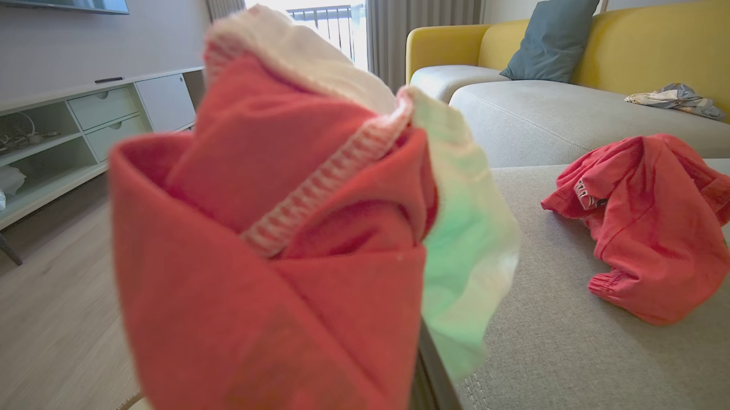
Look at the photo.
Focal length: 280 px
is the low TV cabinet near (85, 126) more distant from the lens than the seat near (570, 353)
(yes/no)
Yes
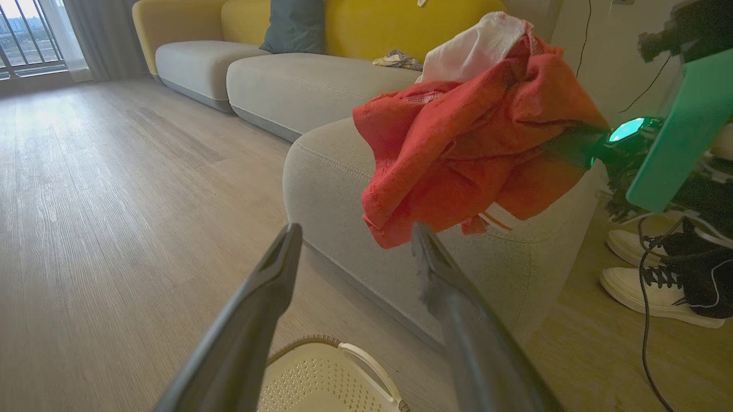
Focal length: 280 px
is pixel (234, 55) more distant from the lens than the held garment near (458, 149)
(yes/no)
Yes
